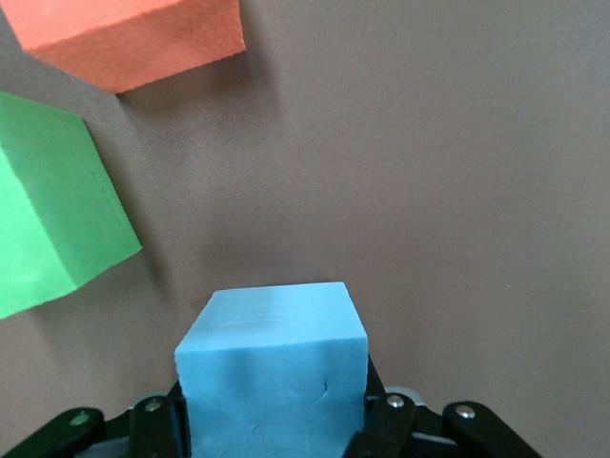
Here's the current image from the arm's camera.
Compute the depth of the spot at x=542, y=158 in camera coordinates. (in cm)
Depth: 17.8 cm.

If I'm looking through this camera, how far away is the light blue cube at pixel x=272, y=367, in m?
The light blue cube at pixel x=272, y=367 sits about 0.116 m away.

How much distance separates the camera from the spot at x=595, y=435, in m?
Depth: 0.210 m.

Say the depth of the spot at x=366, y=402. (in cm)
Close to 11.9 cm.

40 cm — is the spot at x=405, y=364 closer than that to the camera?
Yes

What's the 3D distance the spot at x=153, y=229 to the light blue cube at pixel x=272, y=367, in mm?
I get 87 mm.

